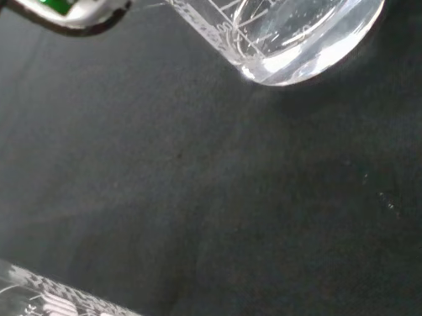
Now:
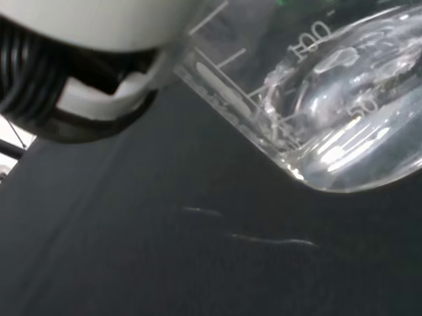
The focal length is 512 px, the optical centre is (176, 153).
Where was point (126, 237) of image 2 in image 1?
[92, 52]
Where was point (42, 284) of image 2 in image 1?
[18, 116]
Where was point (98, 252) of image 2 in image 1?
[67, 73]
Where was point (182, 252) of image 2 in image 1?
[147, 49]
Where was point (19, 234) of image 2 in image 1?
out of view
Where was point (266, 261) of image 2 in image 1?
hidden
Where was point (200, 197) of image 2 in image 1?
out of view
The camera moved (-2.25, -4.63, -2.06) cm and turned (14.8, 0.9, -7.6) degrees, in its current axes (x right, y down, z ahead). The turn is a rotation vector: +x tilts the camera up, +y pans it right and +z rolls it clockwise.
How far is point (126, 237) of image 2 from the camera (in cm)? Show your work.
Same point in image 1: (92, 52)
Lens distortion: small
With the camera's turn undone = (92, 52) rotated by (-14.8, -0.9, 7.6) degrees = (91, 175)
Disparity in y = 175 - 237 = -62 px
Pixels from centre = 175 - 153 = 22 px
Depth = (focal length * move down - pixels from centre * move ahead) / disparity = (512 * (-4.63) - 22 * (-2.06)) / (-62) = (-2370.56 - (-45.32)) / (-62) = -2325.24 / (-62) = 37.5 cm
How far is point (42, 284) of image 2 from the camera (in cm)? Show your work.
Same point in image 1: (18, 116)
Lens distortion: small
With the camera's turn undone = (18, 116) rotated by (-14.8, -0.9, 7.6) degrees = (5, 228)
Disparity in y = 228 - 284 = -56 px
Pixels from centre = 228 - 153 = 75 px
Depth = (focal length * move down - pixels from centre * move ahead) / disparity = (512 * (-4.63) - 75 * (-2.06)) / (-56) = (-2370.56 - (-154.5)) / (-56) = -2216.06 / (-56) = 39.6 cm
